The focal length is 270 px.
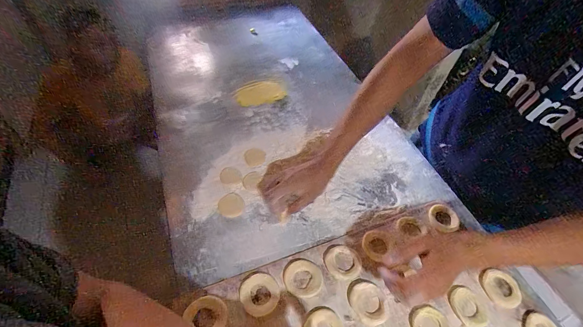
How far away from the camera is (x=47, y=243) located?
439 mm

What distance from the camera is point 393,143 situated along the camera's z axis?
2.423 ft

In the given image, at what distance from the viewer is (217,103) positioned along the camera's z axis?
0.767 meters

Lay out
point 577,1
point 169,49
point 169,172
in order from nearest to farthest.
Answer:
point 577,1
point 169,172
point 169,49

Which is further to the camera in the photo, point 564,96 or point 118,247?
point 118,247

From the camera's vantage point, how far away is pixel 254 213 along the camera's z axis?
581mm

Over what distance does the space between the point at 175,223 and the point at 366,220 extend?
0.397 meters

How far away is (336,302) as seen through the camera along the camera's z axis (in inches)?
18.97

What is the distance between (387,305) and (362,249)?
0.105 metres

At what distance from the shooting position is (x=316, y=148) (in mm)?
664

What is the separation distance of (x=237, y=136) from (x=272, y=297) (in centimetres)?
40.1

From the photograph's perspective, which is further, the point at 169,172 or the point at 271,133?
the point at 271,133

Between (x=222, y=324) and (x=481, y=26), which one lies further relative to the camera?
(x=481, y=26)

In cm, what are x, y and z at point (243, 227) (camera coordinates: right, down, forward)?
(-9.9, 13.0, 56.2)

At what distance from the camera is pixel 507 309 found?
49.9 centimetres

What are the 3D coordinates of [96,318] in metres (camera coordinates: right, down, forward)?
(-0.218, 0.173, 0.307)

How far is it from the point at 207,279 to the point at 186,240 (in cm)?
8.9

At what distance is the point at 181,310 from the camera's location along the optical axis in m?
0.446

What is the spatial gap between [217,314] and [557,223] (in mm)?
579

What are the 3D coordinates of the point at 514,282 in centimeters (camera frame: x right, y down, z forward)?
(42.4, 22.7, 52.2)

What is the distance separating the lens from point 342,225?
58.1 centimetres

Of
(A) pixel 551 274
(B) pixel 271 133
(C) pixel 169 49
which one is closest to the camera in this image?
(B) pixel 271 133

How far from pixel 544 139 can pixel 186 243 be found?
671 mm
